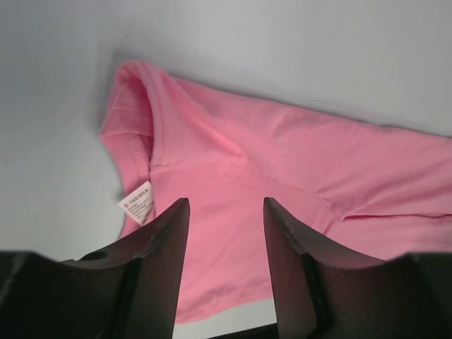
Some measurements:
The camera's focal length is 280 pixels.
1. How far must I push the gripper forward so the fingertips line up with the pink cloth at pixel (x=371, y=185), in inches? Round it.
4 inches
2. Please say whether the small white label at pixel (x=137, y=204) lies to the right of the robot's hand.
no
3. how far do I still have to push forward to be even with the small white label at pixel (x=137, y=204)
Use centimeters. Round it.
4 centimeters
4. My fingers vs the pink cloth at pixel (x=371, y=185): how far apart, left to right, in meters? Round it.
0.18 meters right
